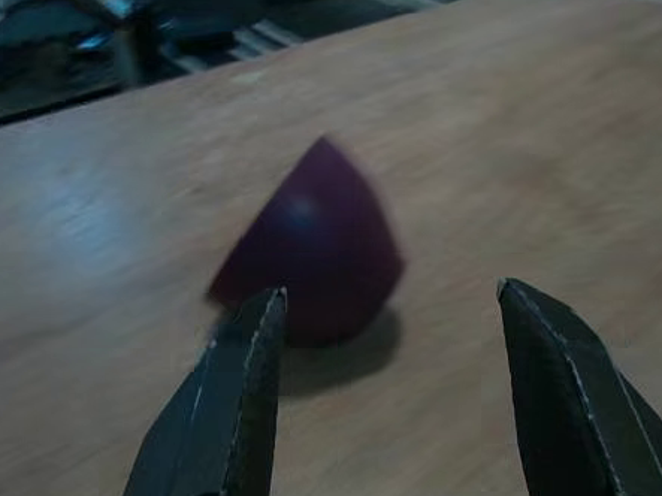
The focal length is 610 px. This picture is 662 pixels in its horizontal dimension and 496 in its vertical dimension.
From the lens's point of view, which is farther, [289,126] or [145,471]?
[289,126]

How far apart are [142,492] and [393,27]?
0.56m

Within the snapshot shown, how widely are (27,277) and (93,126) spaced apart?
15.8 cm

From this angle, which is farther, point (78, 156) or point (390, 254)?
point (78, 156)

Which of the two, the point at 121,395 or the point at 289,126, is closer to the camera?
the point at 121,395

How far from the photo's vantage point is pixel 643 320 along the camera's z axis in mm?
263

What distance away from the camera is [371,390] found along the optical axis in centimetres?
23.7

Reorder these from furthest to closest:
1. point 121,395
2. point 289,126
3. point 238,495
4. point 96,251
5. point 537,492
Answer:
point 289,126
point 96,251
point 121,395
point 537,492
point 238,495

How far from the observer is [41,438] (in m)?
0.22

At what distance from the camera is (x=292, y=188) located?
0.23m

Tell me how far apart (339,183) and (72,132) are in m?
0.25

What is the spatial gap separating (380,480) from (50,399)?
0.13 meters

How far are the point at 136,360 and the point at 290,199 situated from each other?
0.306 feet

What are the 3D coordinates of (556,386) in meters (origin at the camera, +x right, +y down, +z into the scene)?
(0.029, 0.018, 0.079)

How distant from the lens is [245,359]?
0.271 feet

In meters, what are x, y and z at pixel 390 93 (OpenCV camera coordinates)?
(0.045, -0.117, 0.456)

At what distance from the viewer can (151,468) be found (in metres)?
0.07

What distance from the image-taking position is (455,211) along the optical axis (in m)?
0.33

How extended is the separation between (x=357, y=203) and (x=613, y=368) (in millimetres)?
165

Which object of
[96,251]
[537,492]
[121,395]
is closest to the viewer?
[537,492]

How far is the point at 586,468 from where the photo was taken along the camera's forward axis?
7.1cm

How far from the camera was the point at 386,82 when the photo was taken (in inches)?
18.54

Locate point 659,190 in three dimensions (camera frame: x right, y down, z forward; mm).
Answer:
(188, -33, 343)
